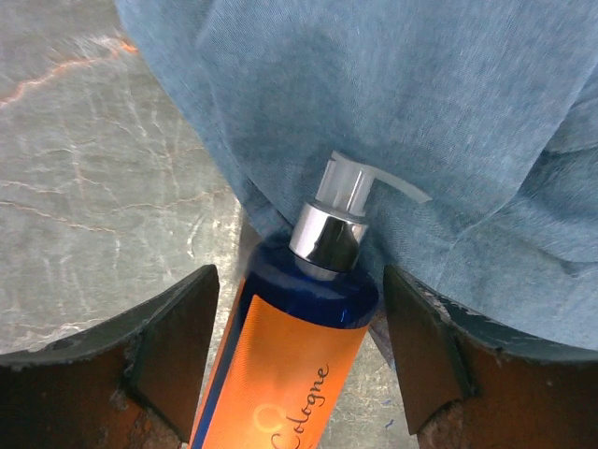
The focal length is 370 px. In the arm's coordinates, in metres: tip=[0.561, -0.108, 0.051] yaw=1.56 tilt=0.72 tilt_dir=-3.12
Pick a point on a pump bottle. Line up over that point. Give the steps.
Pump bottle: pixel (306, 303)
Going straight down, the gripper lands at: (299, 270)
Offset right in the image ≈ 0.003 m
Offset up in the image ≈ -0.003 m
Image right, in the arm's axes = (cos(yaw), sin(yaw)) = (cos(1.56), sin(1.56)) = (0.011, 1.000)
Image up, in the arm's axes = (-sin(yaw), cos(yaw)) = (-1.000, 0.011)
Move = offset right × image right + offset up × image up = 0.003 × (0.011, 1.000) + (-0.003) × (-1.000, 0.011) = (0.003, 0.003) m
New position = tip + move = (0.561, -0.108) + (0.003, 0.003) = (0.564, -0.105) m
Length of the move = √(0.003² + 0.003²) = 0.004 m
Lined up already (within 0.02 m)? 0.004 < 0.02, so yes
